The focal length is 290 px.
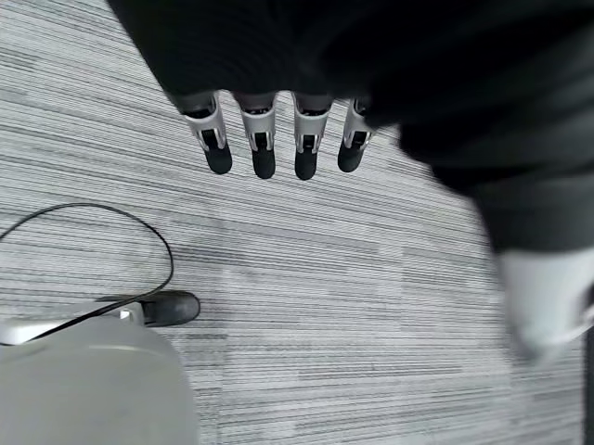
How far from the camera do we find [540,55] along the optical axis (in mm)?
54

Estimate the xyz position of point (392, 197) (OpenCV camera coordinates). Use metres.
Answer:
(0.265, -0.128, 0.869)

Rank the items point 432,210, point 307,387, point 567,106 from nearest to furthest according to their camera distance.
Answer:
point 567,106 < point 307,387 < point 432,210

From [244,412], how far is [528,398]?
1.045 meters

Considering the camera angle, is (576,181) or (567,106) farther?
(576,181)

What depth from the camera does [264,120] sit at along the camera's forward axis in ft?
0.496

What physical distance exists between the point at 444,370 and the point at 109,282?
0.928 meters

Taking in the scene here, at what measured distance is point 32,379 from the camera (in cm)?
19.5

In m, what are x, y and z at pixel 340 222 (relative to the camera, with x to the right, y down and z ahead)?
(0.099, -0.046, 0.788)

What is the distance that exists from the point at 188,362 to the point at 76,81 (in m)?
0.610

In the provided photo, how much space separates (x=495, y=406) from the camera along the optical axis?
3.202ft

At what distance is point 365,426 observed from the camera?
76.9cm

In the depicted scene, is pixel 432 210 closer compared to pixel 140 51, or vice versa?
pixel 140 51

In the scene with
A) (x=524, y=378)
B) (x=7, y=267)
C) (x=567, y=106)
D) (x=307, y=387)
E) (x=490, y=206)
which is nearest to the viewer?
(x=567, y=106)

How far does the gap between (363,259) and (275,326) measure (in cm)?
30.4

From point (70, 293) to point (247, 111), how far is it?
58.5 centimetres

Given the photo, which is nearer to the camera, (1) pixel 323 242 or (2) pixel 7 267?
(2) pixel 7 267

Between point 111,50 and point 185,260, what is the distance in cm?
45.5

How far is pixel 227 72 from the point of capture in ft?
0.243

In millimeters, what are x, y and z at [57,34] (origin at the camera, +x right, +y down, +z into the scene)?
(-482, -402, 558)

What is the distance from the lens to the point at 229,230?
2.183ft

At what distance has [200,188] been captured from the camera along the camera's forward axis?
639 millimetres

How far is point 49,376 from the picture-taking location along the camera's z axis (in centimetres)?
20.3
